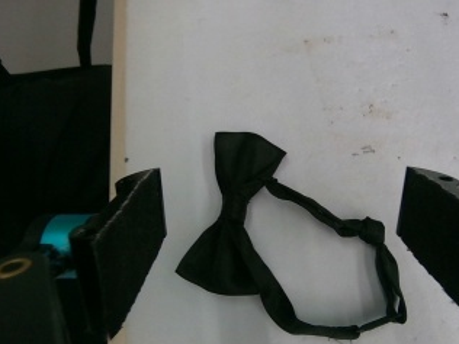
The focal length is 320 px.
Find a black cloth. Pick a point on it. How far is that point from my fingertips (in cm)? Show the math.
Where the fingertips would meet: at (273, 191), depth: about 11.2 cm
Black cloth: at (221, 264), depth: about 17.3 cm
Forward = object depth - fingertip depth = 17.3 - 11.2 = 6.1 cm
Right of the fingertips: about -2.4 cm
Down from the fingertips: about 4.4 cm
Distance = sqrt(forward^2 + right^2 + down^2) = sqrt(6.1^2 + (-2.4)^2 + 4.4^2) = 7.9 cm
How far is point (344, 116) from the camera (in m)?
0.224
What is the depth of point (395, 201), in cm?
20.2
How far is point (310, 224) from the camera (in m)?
0.195
